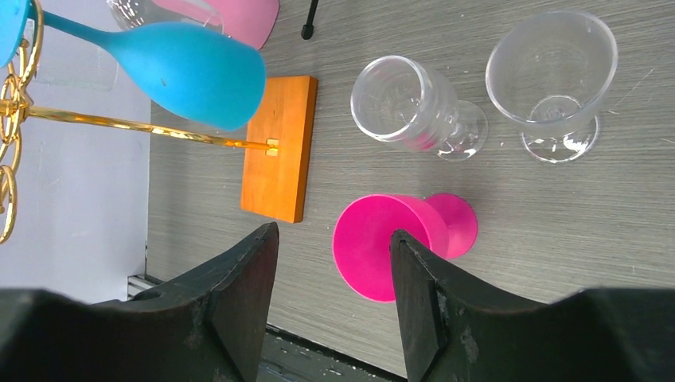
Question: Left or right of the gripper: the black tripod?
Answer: Left.

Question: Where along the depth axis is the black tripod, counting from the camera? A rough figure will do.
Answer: Around 0.49 m.

